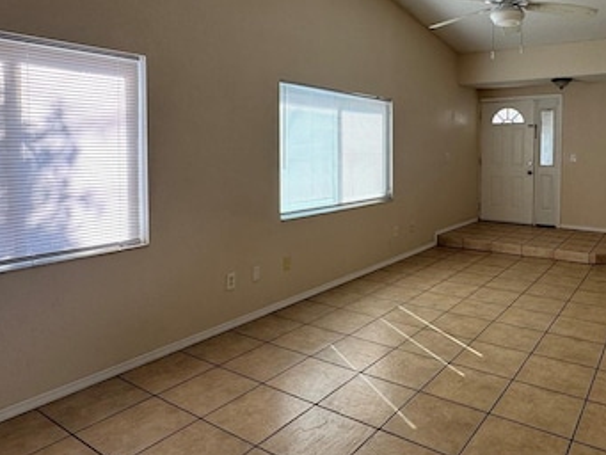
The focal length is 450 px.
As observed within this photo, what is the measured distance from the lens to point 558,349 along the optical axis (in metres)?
3.00

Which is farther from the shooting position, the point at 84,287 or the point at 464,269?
the point at 464,269

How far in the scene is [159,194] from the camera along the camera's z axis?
10.6 feet

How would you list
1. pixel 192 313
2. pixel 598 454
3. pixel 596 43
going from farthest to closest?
pixel 596 43, pixel 192 313, pixel 598 454

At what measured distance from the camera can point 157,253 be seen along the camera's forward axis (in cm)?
329

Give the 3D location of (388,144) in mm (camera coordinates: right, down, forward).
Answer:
(1044, -997, 5120)

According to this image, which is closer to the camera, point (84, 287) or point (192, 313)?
point (84, 287)

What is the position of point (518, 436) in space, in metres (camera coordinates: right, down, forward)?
(1.08, 1.02, 2.20)

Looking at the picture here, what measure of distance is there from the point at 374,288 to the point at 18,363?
279 cm

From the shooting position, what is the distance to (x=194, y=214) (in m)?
3.45

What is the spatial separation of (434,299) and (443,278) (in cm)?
69

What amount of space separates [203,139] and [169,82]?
0.46 metres

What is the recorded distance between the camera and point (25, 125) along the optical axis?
271 cm

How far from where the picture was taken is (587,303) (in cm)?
378

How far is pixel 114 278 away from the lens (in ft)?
10.2

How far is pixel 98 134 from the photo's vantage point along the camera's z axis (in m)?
2.97

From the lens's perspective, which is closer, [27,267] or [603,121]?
[27,267]

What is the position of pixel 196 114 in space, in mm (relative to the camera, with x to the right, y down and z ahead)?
(-721, -834, 3332)

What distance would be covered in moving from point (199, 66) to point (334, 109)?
158cm

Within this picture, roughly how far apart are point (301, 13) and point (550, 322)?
338cm

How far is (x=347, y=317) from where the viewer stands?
3.88 metres

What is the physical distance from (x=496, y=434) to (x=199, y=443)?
1456mm

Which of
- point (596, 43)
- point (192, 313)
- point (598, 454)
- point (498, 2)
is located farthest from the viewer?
point (596, 43)
